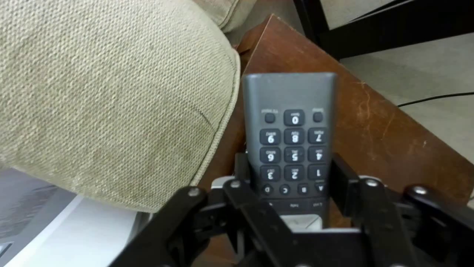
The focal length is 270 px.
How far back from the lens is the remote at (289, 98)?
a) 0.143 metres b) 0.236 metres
a) 0.143 metres
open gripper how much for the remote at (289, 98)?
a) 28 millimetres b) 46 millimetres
b) 46 millimetres
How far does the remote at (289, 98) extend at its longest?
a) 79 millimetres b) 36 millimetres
a) 79 millimetres
